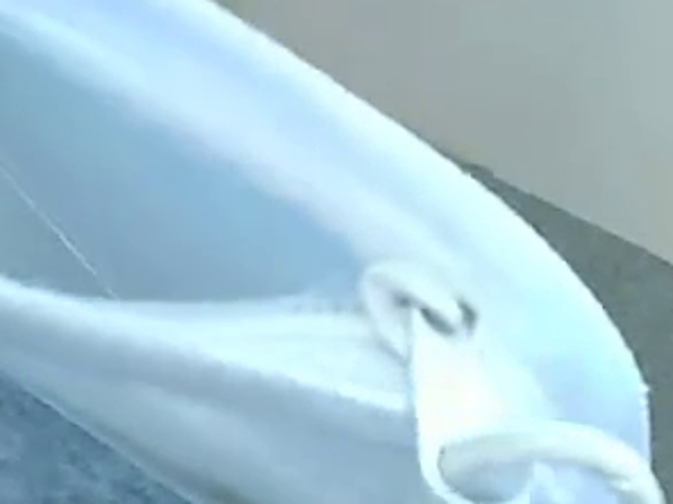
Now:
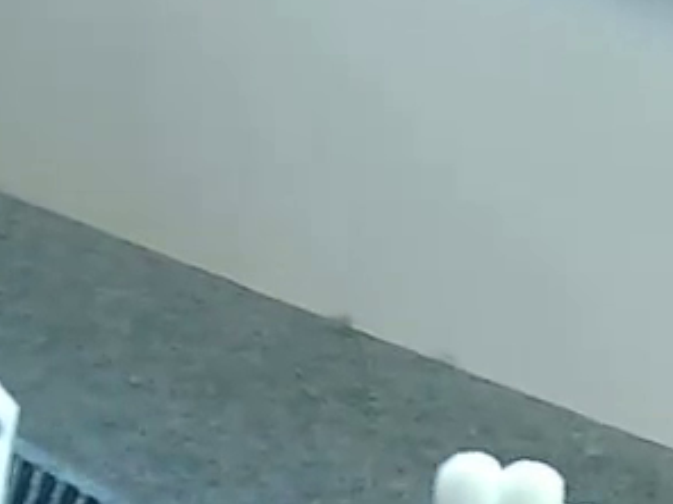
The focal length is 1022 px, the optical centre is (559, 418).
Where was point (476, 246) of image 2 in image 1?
out of view
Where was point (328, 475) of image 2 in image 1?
out of view
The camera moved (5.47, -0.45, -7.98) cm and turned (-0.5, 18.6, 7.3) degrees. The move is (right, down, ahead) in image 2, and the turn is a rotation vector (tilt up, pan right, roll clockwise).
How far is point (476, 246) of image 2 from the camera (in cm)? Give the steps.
In image 1: out of view, so can't triangulate
Depth ≈ 51.5 cm
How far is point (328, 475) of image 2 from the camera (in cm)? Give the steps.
In image 1: out of view, so can't triangulate
Depth ≈ 45.6 cm
